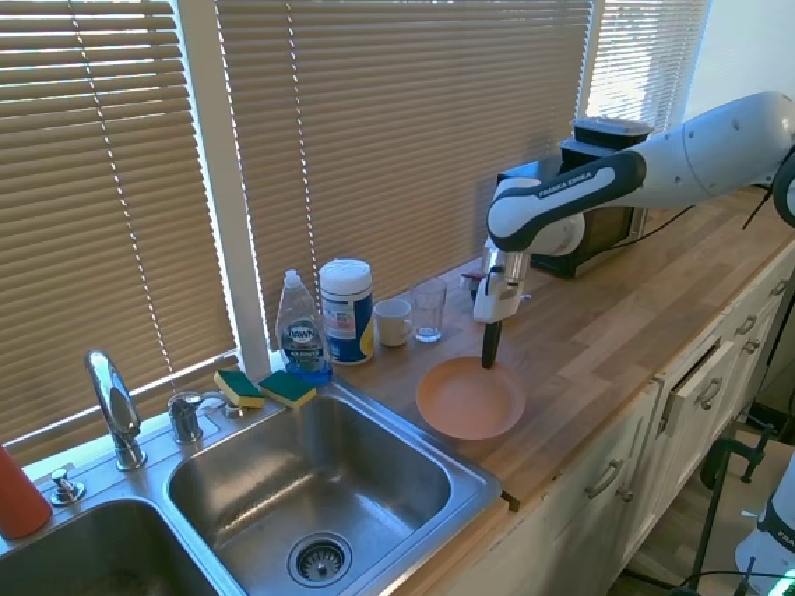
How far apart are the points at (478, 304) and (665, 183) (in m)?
0.343
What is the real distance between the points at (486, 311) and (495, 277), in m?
0.068
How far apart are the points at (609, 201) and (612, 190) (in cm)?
2.1
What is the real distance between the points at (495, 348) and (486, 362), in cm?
3.2
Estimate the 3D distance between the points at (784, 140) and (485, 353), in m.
0.561
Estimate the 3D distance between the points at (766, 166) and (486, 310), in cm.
43.5
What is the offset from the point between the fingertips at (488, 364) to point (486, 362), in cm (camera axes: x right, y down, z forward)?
-0.4, -0.6, -0.9
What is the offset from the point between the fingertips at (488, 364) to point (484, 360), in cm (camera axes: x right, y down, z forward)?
-0.9, -0.8, -0.7
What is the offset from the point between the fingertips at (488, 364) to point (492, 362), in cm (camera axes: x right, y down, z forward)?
0.5, -0.6, -1.4
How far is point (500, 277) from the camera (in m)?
0.997
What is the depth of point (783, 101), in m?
0.654
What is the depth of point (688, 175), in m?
0.723
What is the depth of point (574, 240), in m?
0.927
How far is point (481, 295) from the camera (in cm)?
96.0
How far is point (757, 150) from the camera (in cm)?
66.4
